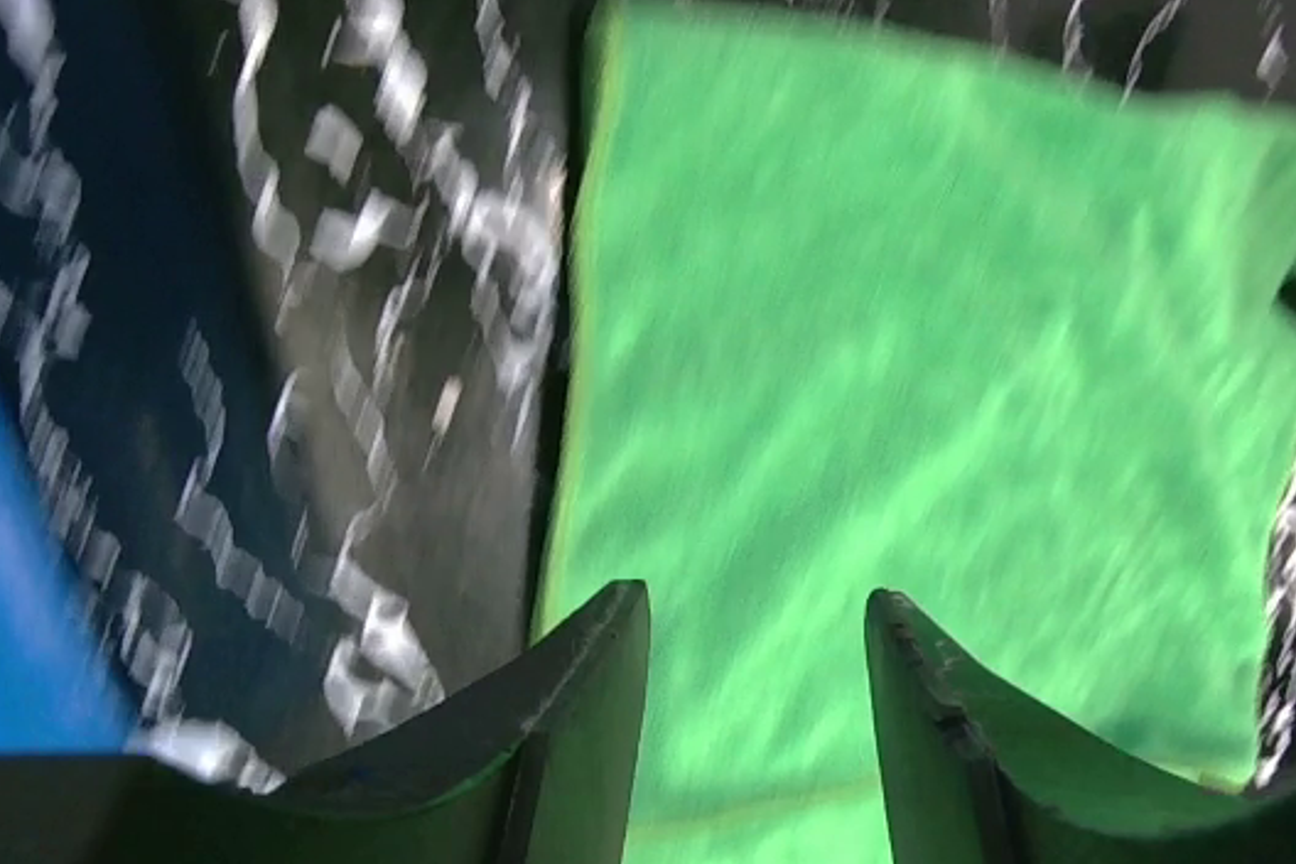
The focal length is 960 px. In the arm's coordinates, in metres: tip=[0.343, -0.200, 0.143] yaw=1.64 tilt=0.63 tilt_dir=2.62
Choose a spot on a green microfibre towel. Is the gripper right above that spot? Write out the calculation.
Green microfibre towel: pixel (931, 332)
Where the gripper would land: (580, 403)
Offset right in the image ≈ 0.107 m
Offset up in the image ≈ 0.015 m
Image right, in the arm's axes = (cos(yaw), sin(yaw)) = (cos(1.64), sin(1.64)) = (-0.069, 0.998)
Image up, in the arm's axes = (-sin(yaw), cos(yaw)) = (-0.998, -0.069)
Move = offset right × image right + offset up × image up = 0.107 × (-0.069, 0.998) + 0.015 × (-0.998, -0.069) = (-0.022, 0.106) m
Goal = tip + move = (0.343, -0.200) + (-0.022, 0.106) = (0.321, -0.094) m
Distance to move = √((-0.022)² + 0.106²) = 0.108 m
Lined up (within 0.02 m)? 0.108 ≥ 0.02, so no
